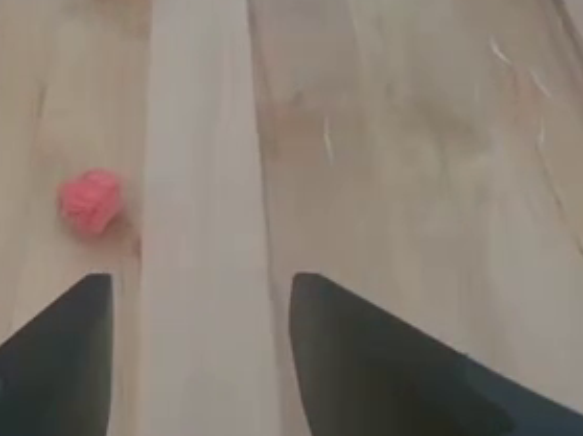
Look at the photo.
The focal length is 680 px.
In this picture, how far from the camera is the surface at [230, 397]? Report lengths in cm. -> It's roughly 22.4 centimetres from the lens.
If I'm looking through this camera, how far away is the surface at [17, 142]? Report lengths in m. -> Depth: 0.273 metres.
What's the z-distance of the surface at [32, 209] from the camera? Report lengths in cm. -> About 25.7 centimetres from the camera.
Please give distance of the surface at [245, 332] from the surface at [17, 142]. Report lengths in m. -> Around 0.128 metres.
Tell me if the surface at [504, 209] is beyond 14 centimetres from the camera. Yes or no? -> yes
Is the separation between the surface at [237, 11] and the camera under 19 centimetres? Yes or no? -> no
